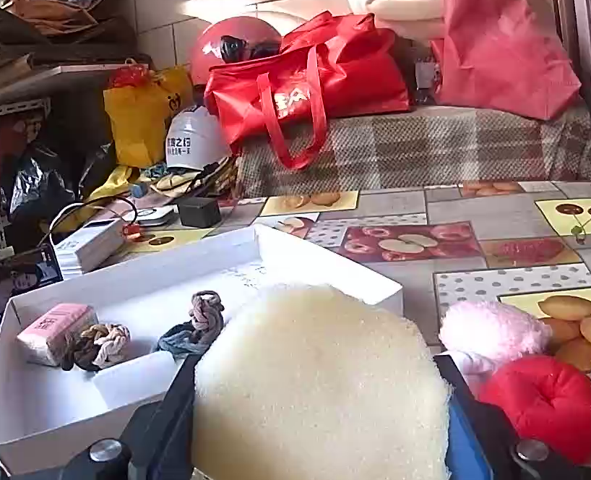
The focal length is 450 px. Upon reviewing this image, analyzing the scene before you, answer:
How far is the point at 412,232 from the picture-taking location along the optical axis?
54.7 centimetres

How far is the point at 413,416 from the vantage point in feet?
0.308

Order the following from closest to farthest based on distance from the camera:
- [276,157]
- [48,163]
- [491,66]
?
1. [491,66]
2. [276,157]
3. [48,163]

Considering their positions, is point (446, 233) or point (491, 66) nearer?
point (446, 233)

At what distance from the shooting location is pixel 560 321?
1.007ft

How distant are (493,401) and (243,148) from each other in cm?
80.3

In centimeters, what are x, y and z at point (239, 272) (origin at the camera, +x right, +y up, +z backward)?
(-6.2, -3.6, -49.5)

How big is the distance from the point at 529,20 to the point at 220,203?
26.10 inches

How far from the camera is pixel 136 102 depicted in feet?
3.358

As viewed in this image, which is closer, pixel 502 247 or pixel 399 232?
pixel 502 247

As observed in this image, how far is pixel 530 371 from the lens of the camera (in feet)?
0.642

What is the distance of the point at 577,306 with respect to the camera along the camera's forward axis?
1.044 ft

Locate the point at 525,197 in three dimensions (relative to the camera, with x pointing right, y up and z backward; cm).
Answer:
(33.3, 6.3, -58.6)

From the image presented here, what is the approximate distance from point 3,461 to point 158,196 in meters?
0.910

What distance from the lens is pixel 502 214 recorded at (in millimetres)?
551

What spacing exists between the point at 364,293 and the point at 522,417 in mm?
197

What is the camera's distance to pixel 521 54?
66.3 cm

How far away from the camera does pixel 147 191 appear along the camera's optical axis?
3.363 feet

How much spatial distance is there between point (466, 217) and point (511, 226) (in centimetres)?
6.8

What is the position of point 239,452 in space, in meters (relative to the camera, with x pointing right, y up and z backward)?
(-0.013, -0.047, -0.091)

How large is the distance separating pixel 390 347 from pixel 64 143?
1.314 m

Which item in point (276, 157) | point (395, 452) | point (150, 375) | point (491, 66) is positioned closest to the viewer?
point (395, 452)

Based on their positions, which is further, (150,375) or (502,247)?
(502,247)
